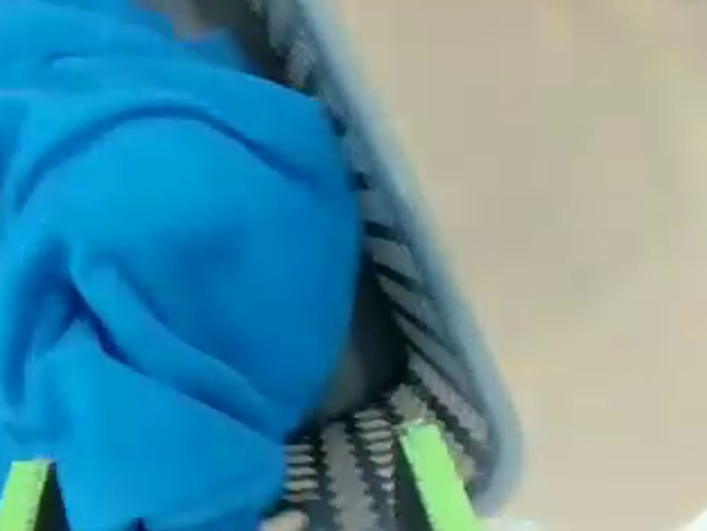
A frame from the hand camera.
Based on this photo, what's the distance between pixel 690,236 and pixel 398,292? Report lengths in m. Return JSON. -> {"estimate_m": 0.153}
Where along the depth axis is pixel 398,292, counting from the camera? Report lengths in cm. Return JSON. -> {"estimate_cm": 28.7}
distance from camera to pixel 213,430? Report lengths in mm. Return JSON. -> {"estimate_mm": 189}
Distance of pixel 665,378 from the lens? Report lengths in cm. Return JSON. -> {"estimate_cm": 35.8}
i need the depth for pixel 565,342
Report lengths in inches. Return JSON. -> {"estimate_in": 13.8}
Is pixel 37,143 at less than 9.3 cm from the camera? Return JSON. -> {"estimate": false}
